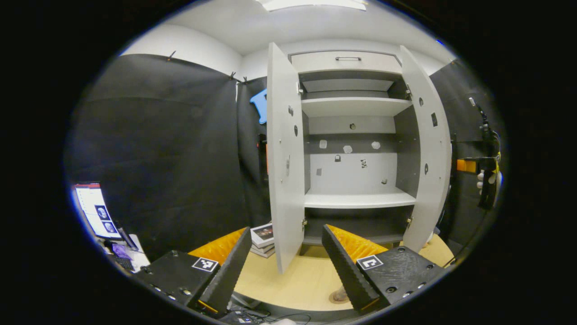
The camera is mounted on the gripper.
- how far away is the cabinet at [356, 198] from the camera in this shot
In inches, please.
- 20.8 inches from the camera.
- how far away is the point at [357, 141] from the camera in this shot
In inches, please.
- 26.7 inches from the camera.
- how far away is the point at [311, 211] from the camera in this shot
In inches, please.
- 30.5 inches from the camera.
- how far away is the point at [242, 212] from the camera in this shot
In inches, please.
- 43.8 inches from the camera.
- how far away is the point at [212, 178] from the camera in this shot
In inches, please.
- 35.1 inches from the camera.
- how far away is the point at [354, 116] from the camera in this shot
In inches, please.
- 26.3 inches from the camera.
